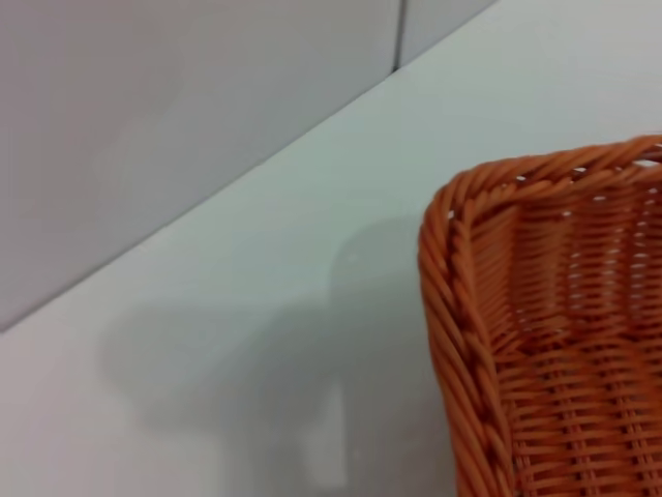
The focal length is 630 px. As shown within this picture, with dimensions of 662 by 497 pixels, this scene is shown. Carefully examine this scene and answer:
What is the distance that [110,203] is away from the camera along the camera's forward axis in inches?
10.77

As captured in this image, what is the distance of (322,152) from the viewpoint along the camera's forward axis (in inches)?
13.17

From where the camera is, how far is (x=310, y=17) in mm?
278

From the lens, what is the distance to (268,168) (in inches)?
12.98

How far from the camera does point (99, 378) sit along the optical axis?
279mm

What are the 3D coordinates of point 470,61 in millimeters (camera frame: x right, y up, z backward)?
(84, 109, -365)

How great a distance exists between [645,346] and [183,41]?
0.757 ft

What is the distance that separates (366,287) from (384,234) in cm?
3.0

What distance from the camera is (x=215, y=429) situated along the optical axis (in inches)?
10.56

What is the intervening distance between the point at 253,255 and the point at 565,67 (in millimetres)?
209

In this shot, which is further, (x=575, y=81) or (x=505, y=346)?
(x=575, y=81)

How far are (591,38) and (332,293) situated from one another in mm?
223

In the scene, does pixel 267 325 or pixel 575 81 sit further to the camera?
pixel 575 81

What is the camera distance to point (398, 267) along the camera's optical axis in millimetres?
303

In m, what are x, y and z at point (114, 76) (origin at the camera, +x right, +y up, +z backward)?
(-0.075, 0.062, -0.226)

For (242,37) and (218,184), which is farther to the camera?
(218,184)

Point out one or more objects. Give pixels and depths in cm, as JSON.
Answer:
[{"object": "table", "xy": [260, 312], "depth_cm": 29.3}, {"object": "basket", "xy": [548, 343], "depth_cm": 27.7}]

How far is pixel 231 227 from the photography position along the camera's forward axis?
314 mm
